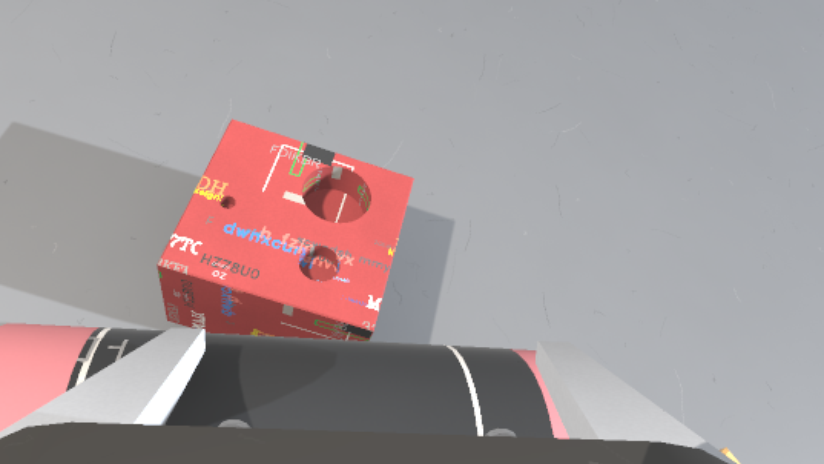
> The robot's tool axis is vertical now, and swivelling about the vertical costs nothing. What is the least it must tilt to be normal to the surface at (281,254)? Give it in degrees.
Approximately 0°.
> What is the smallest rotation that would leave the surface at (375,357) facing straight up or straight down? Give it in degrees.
Approximately 40°.
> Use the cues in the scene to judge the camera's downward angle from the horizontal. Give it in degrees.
Approximately 53°.
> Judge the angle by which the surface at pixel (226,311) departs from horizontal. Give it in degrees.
Approximately 90°.
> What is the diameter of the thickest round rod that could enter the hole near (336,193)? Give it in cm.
Approximately 2.3 centimeters.
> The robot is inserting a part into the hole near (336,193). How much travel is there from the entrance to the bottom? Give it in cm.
Approximately 1.3 centimeters.
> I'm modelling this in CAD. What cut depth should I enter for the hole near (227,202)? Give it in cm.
Approximately 0.4 centimeters.
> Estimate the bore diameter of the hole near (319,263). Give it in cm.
Approximately 1.3 centimeters.
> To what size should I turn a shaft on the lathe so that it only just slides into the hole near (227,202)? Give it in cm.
Approximately 0.5 centimeters.
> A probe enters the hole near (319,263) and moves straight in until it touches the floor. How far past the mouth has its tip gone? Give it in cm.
Approximately 0.6 centimeters.
